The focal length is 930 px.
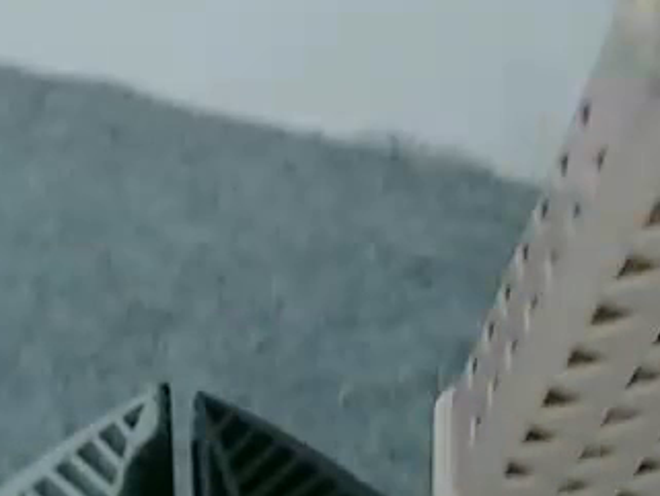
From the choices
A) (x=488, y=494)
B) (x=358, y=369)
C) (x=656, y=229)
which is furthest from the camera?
(x=358, y=369)

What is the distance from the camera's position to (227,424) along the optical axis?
119 mm

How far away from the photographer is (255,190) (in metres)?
0.413

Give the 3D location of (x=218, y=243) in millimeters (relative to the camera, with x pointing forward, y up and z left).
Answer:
(374, 2, 45)

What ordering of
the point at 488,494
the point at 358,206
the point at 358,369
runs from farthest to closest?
the point at 358,206 → the point at 358,369 → the point at 488,494

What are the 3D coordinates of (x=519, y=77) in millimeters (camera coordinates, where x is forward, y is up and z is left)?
(456, 83, -91)

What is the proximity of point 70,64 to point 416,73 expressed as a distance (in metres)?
0.171

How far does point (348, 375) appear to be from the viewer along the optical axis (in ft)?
1.092

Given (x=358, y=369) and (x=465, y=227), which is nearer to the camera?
(x=358, y=369)

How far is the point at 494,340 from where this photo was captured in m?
0.280

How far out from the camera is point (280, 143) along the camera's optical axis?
1.479ft

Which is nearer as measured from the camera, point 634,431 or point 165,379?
point 634,431

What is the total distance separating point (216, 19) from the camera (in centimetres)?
44.3

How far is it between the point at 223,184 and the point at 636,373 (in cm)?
21.7

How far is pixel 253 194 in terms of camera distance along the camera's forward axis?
1.342 ft

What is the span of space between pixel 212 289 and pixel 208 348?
3.3 centimetres

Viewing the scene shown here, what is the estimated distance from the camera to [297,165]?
1.440ft

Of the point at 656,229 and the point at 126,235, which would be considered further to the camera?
the point at 126,235

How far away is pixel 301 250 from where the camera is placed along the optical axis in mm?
386

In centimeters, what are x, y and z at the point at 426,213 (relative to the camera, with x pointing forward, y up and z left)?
(43.3, 1.6, -4.5)

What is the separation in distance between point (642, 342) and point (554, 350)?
0.022m

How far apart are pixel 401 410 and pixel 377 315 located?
4.9cm

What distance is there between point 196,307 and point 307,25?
169 millimetres
